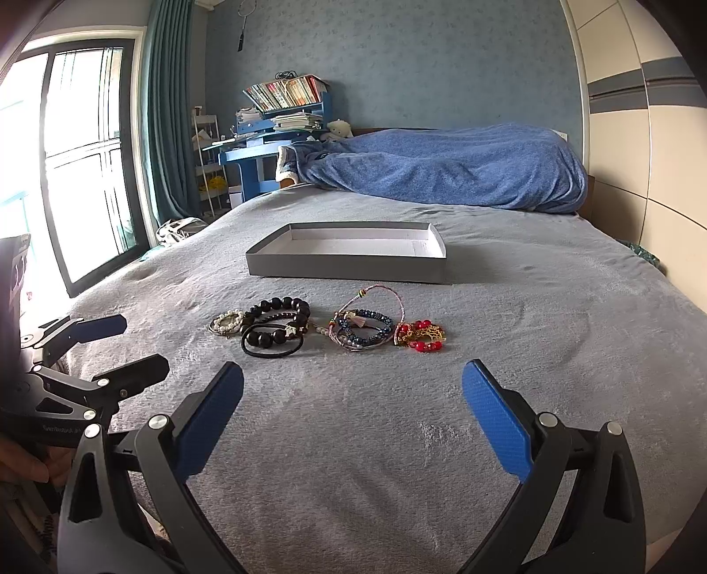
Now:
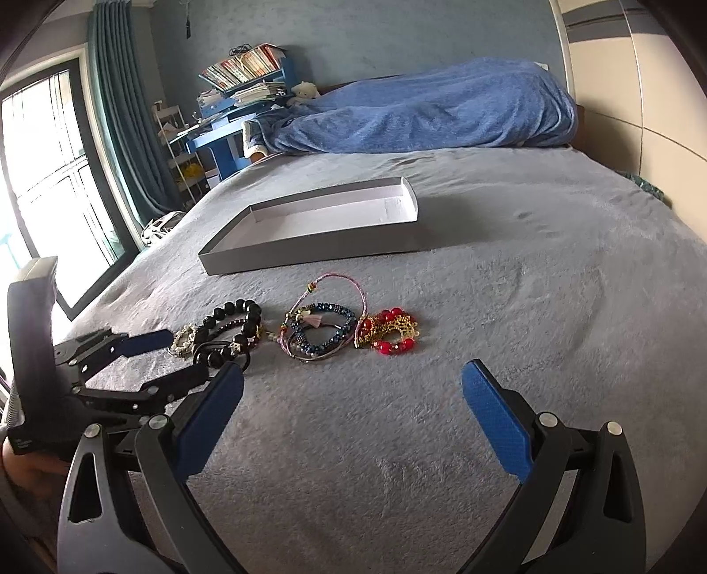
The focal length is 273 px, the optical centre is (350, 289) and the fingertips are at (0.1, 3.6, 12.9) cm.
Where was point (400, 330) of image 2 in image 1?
[430, 335]
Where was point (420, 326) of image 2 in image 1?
[446, 335]
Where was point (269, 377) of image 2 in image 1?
[319, 358]
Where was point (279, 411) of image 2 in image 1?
[330, 384]
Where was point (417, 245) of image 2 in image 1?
[441, 279]
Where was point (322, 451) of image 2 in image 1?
[372, 414]
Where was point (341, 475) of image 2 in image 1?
[389, 433]
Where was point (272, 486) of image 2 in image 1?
[326, 442]
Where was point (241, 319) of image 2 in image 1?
[288, 313]
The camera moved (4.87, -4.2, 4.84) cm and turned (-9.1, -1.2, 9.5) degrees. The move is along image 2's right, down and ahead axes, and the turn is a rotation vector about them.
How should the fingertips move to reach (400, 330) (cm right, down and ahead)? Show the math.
Same point in image 1: (430, 335)
Lens distortion: small
Without the rotation = (430, 335) rotated by (9.1, 1.2, -9.5) degrees = (438, 277)
Disparity in y = 277 - 330 = -53 px
Pixels from centre = 277 - 289 = -12 px
Depth = (focal length * move down - pixels from centre * move ahead) / disparity = (273 * (-4.2) - (-12) * 4.84) / (-53) = (-1146.6 - (-58.08)) / (-53) = -1088.52 / (-53) = 20.5 cm
Right of the camera = (x - centre x) * depth / focal length = (400 - 350) * 20.5 / 273 = 3.8 cm
Down from the camera = (y - centre y) * depth / focal length = (330 - 289) * 20.5 / 273 = 3.1 cm
From the fingertips = (right, down, depth) - fingertips = (3.8, 3.1, 20.5) - (0.1, 3.6, 12.9) = (3.7, -0.5, 7.6) cm
Between the fingers? no
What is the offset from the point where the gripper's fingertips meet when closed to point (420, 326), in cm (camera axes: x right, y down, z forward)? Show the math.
Same point in image 1: (446, 335)
Lens distortion: small
Without the rotation = (446, 335) rotated by (9.1, 1.2, -9.5) degrees = (454, 275)
Disparity in y = 275 - 326 = -51 px
Pixels from centre = 275 - 289 = -14 px
Depth = (focal length * move down - pixels from centre * move ahead) / disparity = (273 * (-4.2) - (-14) * 4.84) / (-51) = (-1146.6 - (-67.76)) / (-51) = -1078.84 / (-51) = 21.2 cm
Right of the camera ≈ 5.6 cm
Down from the camera ≈ 3.0 cm
From the fingertips = (right, down, depth) - fingertips = (5.6, 3.0, 21.2) - (0.1, 3.6, 12.9) = (5.5, -0.6, 8.3) cm
Between the fingers? no
